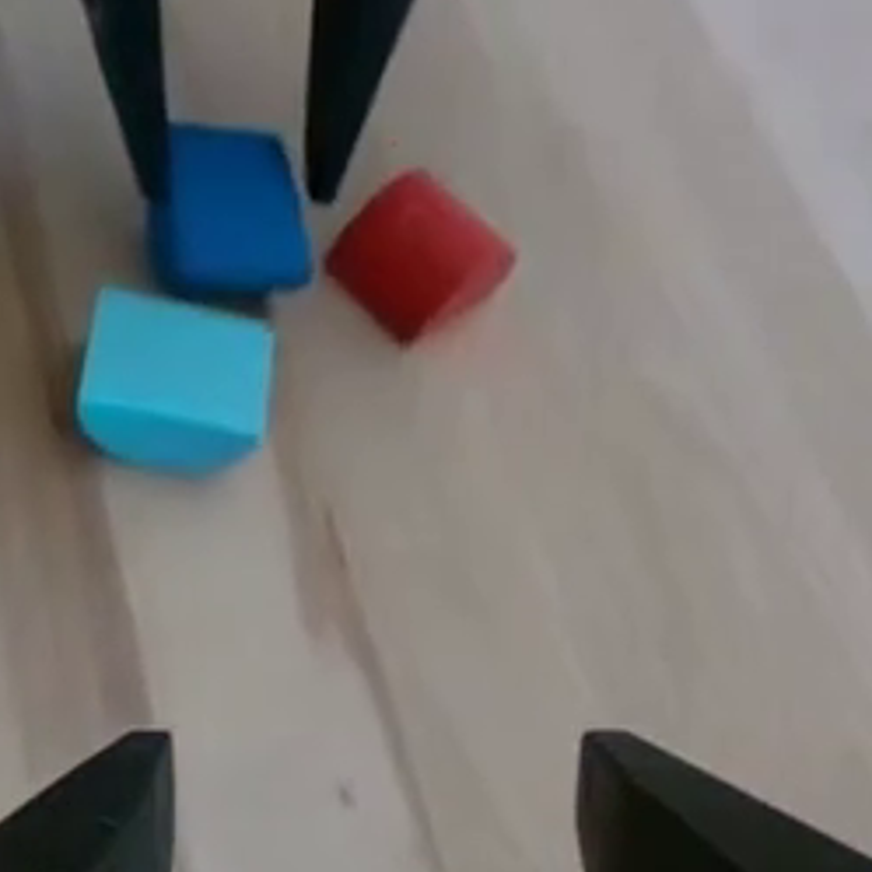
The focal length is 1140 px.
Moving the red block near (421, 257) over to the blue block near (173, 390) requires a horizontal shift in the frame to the left.
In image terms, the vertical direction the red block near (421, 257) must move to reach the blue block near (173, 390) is down.
